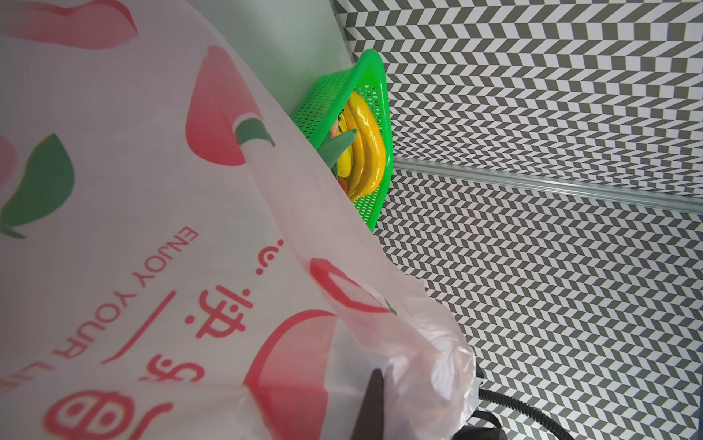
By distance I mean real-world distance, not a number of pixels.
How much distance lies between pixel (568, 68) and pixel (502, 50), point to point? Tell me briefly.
I'd say 12.2 cm.
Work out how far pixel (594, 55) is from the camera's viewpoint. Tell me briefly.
I'd say 41.6 cm.
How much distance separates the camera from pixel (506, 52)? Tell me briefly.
Approximately 45.4 cm.
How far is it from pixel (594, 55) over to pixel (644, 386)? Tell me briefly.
I'd say 79.9 cm.
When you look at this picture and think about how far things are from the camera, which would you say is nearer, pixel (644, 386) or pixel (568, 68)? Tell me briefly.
Going with pixel (568, 68).
